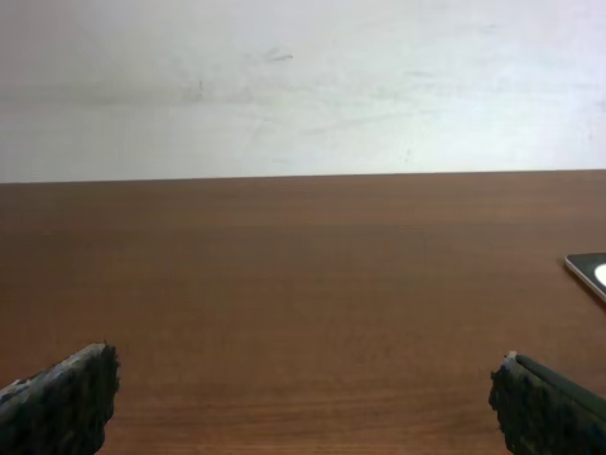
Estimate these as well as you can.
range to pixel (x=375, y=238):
0.466 meters.
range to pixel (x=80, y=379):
0.082 meters.
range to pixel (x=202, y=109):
0.582 meters.
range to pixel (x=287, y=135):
0.598 meters.
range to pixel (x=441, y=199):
0.541 meters.
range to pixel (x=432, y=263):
0.418 meters.
